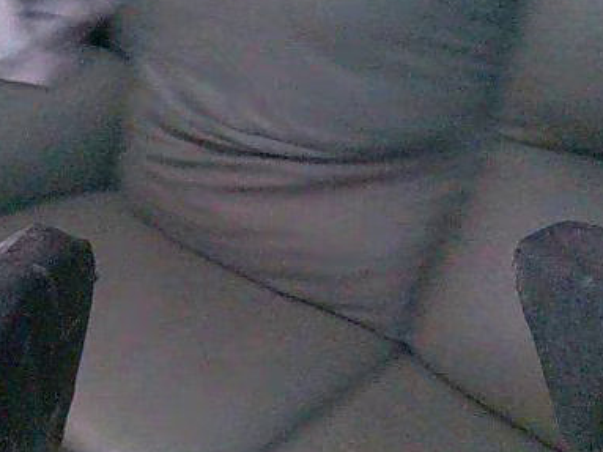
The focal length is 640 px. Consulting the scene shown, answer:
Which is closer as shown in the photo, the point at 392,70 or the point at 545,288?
the point at 545,288

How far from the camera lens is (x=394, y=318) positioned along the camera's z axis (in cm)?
66.4

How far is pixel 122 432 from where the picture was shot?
541mm

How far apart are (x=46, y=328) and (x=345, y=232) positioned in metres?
0.60

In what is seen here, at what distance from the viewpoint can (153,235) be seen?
31.87 inches

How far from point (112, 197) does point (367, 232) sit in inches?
15.99

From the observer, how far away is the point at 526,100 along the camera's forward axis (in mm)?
588

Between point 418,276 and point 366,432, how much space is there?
0.552 feet

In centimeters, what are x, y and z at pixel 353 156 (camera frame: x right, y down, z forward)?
(5.2, -7.1, 65.5)

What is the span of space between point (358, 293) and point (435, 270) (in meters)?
0.08

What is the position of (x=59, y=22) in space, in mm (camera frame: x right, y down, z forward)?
(-360, -301, 913)

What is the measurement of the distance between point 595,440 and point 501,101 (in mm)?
565

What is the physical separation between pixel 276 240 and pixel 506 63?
294 mm

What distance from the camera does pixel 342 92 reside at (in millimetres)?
637

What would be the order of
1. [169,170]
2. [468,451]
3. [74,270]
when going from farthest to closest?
1. [169,170]
2. [468,451]
3. [74,270]

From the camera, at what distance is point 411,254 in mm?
653

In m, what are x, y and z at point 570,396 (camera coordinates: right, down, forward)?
(0.036, 0.023, 0.089)

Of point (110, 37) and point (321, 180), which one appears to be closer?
point (321, 180)

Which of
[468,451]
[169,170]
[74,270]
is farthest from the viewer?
[169,170]

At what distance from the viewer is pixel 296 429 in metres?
0.57

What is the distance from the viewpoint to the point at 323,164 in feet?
2.21

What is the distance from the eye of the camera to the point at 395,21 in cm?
59.4

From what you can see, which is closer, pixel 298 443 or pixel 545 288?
pixel 545 288
